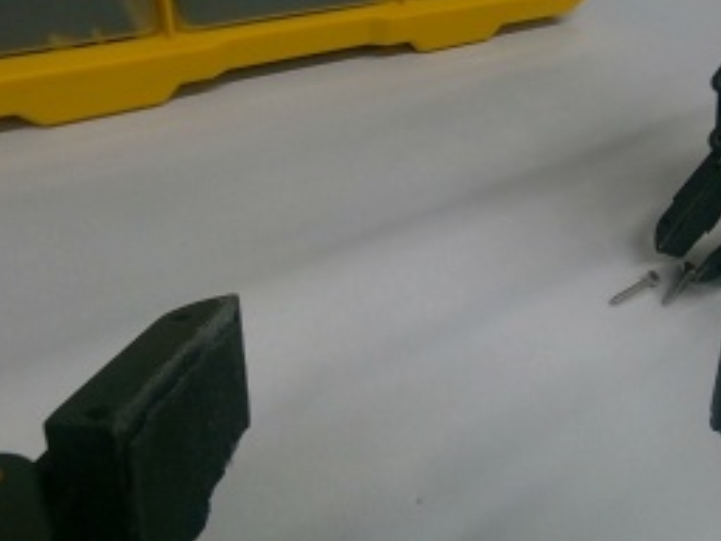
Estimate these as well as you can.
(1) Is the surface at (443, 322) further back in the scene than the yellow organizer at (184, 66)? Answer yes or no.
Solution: no
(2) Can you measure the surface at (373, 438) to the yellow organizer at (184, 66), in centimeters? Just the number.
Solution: 19.3
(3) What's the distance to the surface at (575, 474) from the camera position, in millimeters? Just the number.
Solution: 186
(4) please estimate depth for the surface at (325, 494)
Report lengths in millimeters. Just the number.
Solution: 178
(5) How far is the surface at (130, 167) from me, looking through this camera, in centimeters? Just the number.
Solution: 26.7
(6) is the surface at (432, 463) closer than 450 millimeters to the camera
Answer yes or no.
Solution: yes
